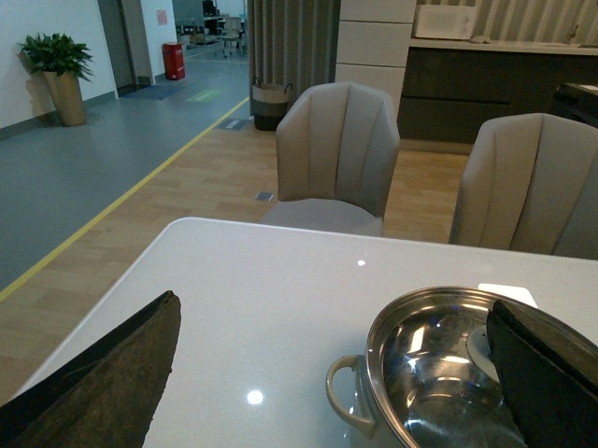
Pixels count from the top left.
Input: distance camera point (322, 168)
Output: 155.1 cm
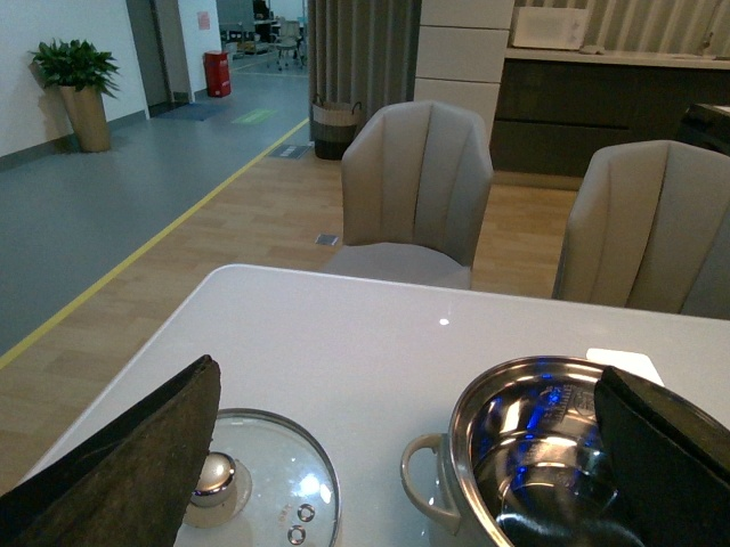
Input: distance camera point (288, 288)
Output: 80.0 cm
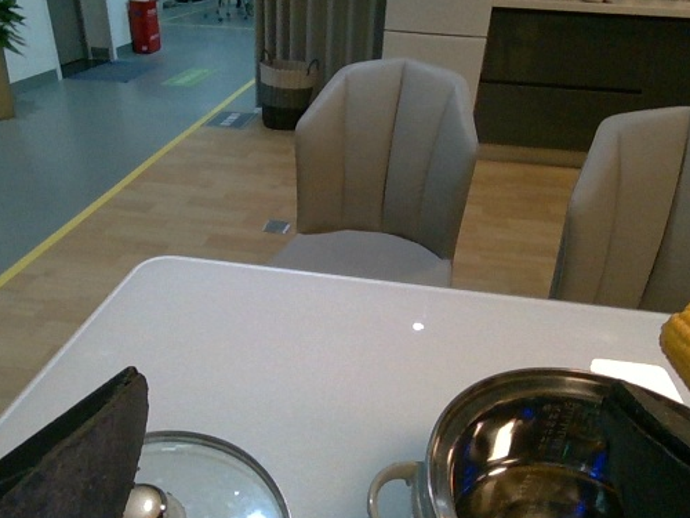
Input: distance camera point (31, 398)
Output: 57.7 cm
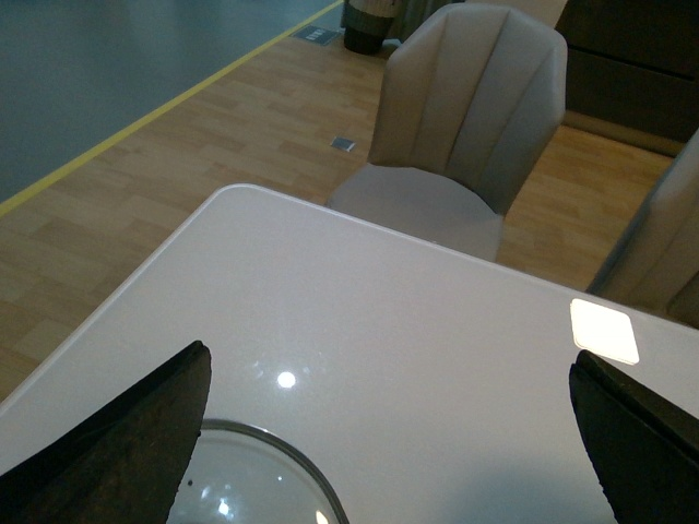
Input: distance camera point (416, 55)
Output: 114.7 cm
